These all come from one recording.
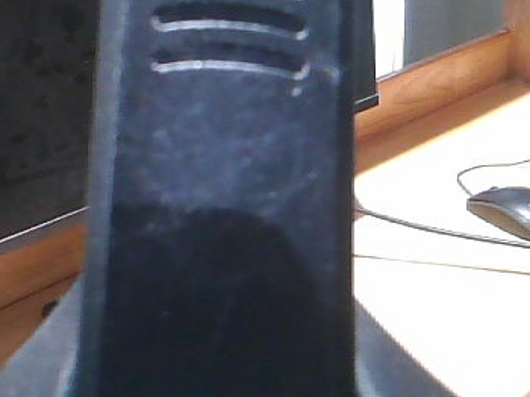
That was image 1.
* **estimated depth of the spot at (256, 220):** 82 mm
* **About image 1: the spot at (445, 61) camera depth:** 1052 mm
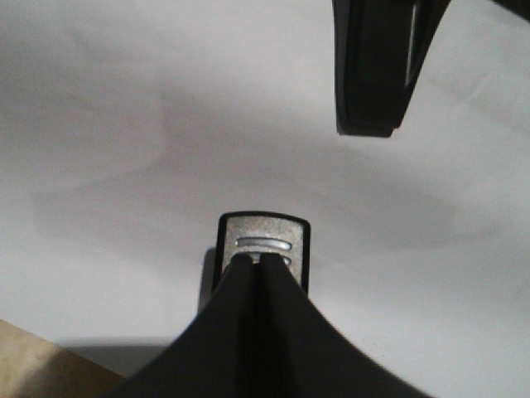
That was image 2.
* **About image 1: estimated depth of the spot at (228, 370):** 78 mm
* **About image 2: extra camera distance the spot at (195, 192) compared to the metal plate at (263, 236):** 64 mm
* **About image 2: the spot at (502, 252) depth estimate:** 203 mm
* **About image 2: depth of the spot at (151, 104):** 214 mm
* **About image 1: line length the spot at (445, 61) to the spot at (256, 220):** 1021 mm
